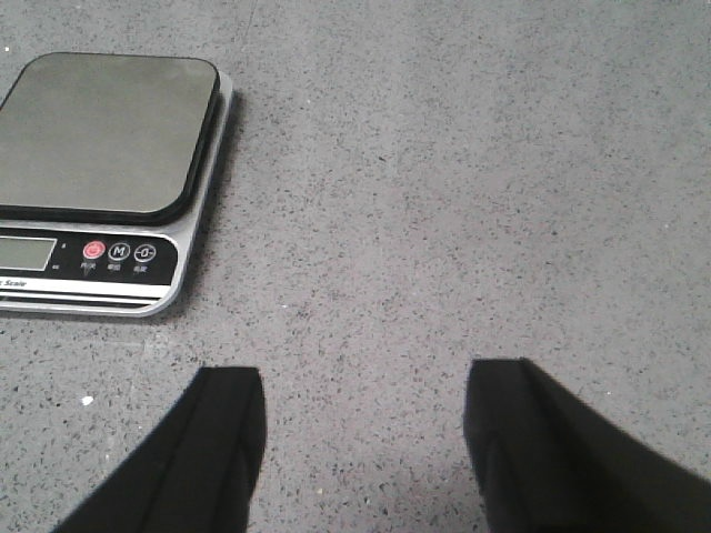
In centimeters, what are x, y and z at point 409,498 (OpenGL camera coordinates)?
(2.7, -11.7, -26.4)

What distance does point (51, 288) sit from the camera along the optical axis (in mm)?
302

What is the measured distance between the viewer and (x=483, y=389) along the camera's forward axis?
3.88 inches

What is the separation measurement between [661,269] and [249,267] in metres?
0.256

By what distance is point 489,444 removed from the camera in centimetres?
9.3

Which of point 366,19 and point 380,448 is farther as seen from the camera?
point 366,19

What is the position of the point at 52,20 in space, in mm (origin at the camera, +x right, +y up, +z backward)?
(-261, 203, -481)

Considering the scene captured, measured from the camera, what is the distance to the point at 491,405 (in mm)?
94

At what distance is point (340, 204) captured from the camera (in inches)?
14.49

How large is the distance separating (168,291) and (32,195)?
102 millimetres

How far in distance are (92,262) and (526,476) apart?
29.0cm

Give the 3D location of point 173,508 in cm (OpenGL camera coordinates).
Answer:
(-2.3, -3.3, -7.1)

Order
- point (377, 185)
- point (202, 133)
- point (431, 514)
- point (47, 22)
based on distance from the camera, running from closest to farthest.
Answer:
point (431, 514) → point (202, 133) → point (377, 185) → point (47, 22)

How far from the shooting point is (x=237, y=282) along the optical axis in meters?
0.331

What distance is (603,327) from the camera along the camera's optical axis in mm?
319

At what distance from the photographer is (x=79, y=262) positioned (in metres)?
0.311

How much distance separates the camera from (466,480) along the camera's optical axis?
10.60 inches

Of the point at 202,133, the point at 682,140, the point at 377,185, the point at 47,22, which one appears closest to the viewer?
the point at 202,133

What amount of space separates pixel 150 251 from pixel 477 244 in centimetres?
19.9

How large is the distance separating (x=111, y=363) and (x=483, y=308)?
0.212m

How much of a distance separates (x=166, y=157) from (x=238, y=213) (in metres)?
0.056

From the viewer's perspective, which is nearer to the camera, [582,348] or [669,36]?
[582,348]

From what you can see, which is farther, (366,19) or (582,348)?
(366,19)
